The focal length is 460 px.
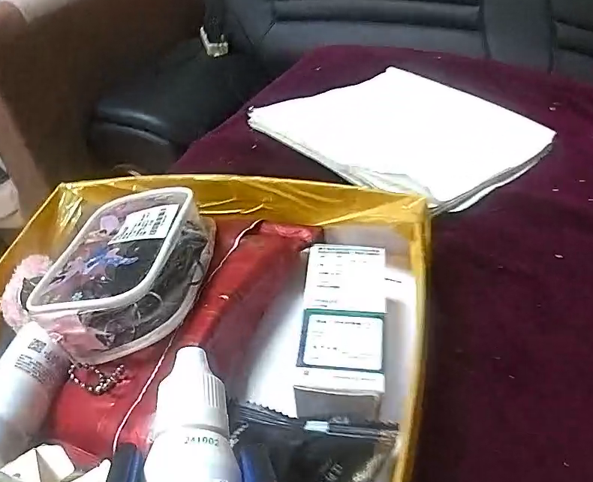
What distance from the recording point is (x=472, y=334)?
0.22m

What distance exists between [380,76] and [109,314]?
1.221ft

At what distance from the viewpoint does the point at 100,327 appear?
167mm

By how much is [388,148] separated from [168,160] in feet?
2.95

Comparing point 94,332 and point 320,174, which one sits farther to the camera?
point 320,174

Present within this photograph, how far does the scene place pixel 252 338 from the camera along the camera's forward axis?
20.2 cm

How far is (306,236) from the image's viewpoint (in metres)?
0.24

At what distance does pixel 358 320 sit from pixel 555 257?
0.489 ft

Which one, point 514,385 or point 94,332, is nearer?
point 94,332

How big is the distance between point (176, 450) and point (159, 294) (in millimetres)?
93

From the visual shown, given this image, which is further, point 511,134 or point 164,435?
point 511,134

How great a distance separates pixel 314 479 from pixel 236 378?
63 mm

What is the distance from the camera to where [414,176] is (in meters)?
0.29

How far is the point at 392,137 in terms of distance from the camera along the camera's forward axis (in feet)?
1.12

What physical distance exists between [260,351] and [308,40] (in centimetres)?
123.1

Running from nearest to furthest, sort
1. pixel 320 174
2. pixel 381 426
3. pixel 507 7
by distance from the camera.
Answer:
pixel 381 426
pixel 320 174
pixel 507 7

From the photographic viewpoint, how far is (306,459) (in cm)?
14.4

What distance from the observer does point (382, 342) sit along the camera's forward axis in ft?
0.57

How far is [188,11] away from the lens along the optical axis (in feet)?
4.63

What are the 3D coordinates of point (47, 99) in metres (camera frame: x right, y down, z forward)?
(-0.610, -0.397, 1.034)

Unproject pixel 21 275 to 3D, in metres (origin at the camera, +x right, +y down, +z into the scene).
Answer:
(-0.146, 0.014, 0.215)

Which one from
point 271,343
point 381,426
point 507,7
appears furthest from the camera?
point 507,7

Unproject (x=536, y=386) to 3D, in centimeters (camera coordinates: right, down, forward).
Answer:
(11.7, 5.9, 18.9)
